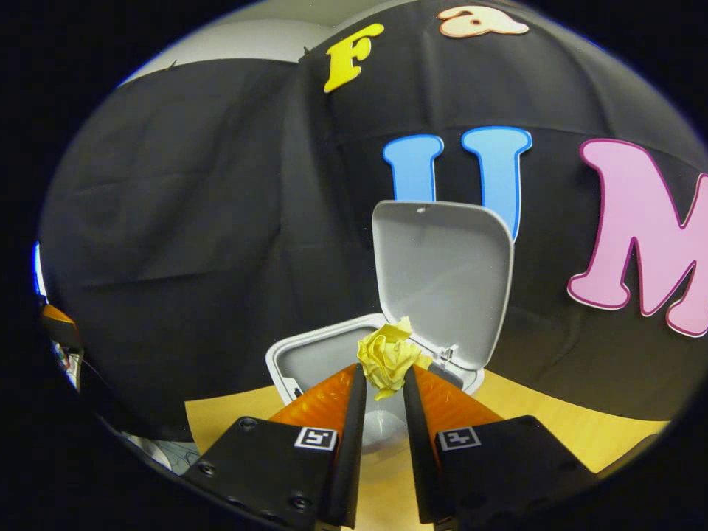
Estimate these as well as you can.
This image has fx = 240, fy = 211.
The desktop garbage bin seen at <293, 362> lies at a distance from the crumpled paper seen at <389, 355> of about 21.2 cm.
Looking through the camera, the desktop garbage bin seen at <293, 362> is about 29.7 cm away.
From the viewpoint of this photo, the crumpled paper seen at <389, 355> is 13.8 cm away.
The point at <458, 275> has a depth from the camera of 21.0 cm.
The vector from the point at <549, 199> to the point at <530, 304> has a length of 21.9 cm.
